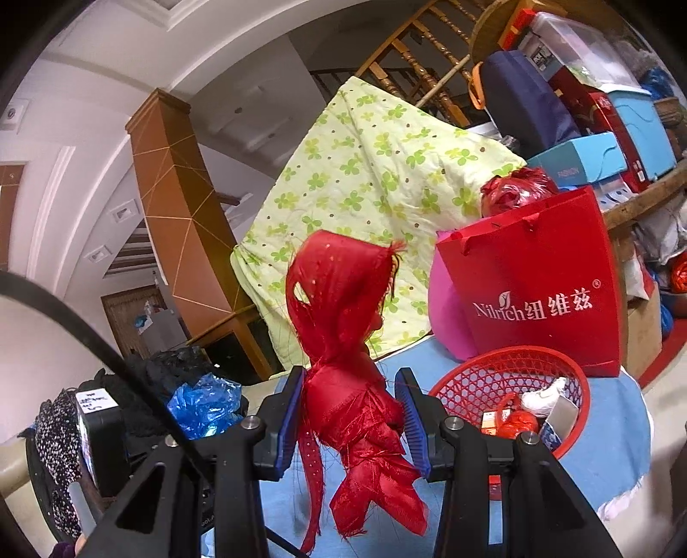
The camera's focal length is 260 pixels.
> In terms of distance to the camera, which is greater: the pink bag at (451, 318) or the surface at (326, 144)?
The surface at (326, 144) sits farther back.
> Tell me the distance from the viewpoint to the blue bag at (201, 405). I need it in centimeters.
Approximately 19.4 centimeters.
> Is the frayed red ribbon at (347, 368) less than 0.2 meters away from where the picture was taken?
yes
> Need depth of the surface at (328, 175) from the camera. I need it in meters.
It's roughly 1.269 meters from the lens.
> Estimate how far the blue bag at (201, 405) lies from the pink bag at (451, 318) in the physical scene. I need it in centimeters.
61.7 centimeters
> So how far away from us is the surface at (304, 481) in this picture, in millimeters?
Estimated at 486 millimeters.
